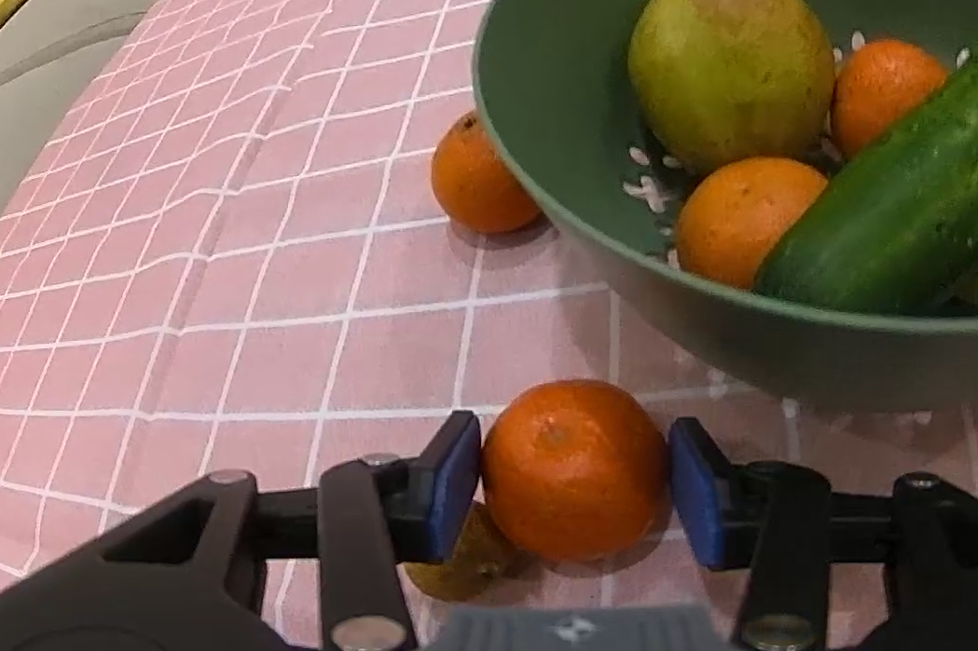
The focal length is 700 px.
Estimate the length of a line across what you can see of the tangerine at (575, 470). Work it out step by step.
Real size ≈ 3.8 cm
Opposite edges: (570, 380), (581, 563)
Size in pixels = sqrt((581 - 570)^2 + (563 - 380)^2) = 183 px
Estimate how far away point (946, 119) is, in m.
0.135
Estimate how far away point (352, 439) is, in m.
0.204
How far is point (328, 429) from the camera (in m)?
0.208
